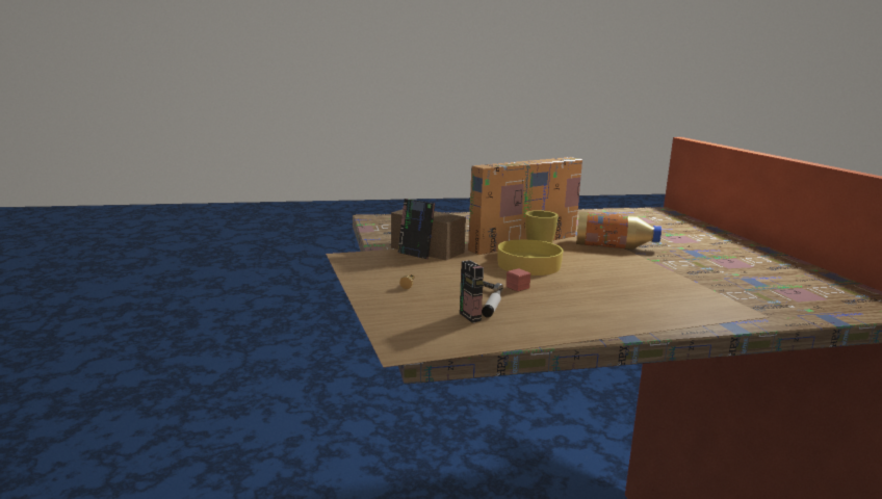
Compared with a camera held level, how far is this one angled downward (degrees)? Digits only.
17
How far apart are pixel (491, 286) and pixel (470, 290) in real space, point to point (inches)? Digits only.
5
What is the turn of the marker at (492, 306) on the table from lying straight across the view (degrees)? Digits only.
74
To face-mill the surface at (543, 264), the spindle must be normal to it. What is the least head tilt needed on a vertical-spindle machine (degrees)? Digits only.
88
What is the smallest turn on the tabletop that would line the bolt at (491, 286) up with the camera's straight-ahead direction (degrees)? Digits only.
48
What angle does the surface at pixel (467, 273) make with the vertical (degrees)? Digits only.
0
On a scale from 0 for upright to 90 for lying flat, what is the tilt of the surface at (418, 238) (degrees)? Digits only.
10
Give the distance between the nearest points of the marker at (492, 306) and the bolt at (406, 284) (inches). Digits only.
5
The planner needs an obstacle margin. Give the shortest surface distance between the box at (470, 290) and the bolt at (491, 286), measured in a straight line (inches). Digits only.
3
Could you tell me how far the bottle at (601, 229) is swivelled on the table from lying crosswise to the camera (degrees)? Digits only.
14
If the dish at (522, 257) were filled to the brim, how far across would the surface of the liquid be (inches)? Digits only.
4
